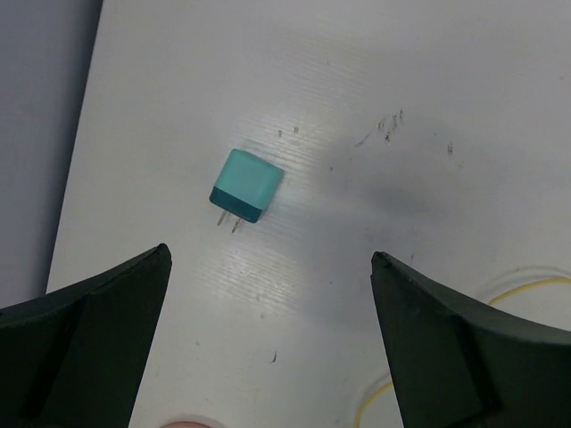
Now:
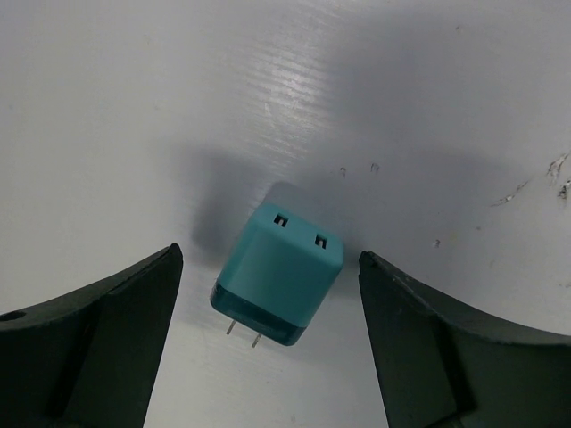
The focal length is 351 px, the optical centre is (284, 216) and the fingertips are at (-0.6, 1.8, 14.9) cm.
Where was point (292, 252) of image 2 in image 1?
[253, 166]
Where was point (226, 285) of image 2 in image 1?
[219, 186]
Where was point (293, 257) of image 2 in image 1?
[254, 168]
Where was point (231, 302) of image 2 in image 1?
[221, 195]
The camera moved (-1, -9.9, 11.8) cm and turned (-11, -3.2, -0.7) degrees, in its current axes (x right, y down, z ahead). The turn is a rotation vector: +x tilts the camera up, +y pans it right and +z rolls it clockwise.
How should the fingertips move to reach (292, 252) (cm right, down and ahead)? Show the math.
Same point in image 1: (253, 166)
Lens distortion: small
Without the rotation = (253, 166) rotated by (11, 3.2, 0.7) degrees = (273, 94)
Shift in y = 94 - 252 = -158 px
Pixels from centre = 94 - 216 = -122 px
Depth = (focal length * move down - pixels from centre * move ahead) / shift = (351 * (-9.9) - (-122) * 11.8) / (-158) = (-3474.9 - (-1439.6)) / (-158) = -2035.3 / (-158) = 12.9 cm
Right of the camera = (x - centre x) * depth / focal length = (292 - 284) * 12.9 / 351 = 0.3 cm
Down from the camera = (y - centre y) * depth / focal length = (252 - 216) * 12.9 / 351 = 1.3 cm
Offset = (right, down, depth) - fingertips = (0.3, 1.3, 12.9) - (-0.6, 1.8, 14.9) = (0.9, -0.5, -2.0) cm
Between the fingers? no
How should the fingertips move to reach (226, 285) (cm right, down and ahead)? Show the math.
Same point in image 1: (219, 186)
Lens distortion: small
Without the rotation = (219, 186) rotated by (11, 3.2, 0.7) degrees = (238, 116)
Shift in y = 116 - 285 = -169 px
Pixels from centre = 116 - 216 = -100 px
Depth = (focal length * move down - pixels from centre * move ahead) / shift = (351 * (-9.9) - (-100) * 11.8) / (-169) = (-3474.9 - (-1180)) / (-169) = -2294.9 / (-169) = 13.6 cm
Right of the camera = (x - centre x) * depth / focal length = (226 - 284) * 13.6 / 351 = -2.2 cm
Down from the camera = (y - centre y) * depth / focal length = (285 - 216) * 13.6 / 351 = 2.7 cm
Offset = (right, down, depth) - fingertips = (-2.2, 2.7, 13.6) - (-0.6, 1.8, 14.9) = (-1.6, 0.9, -1.3) cm
Between the fingers? yes
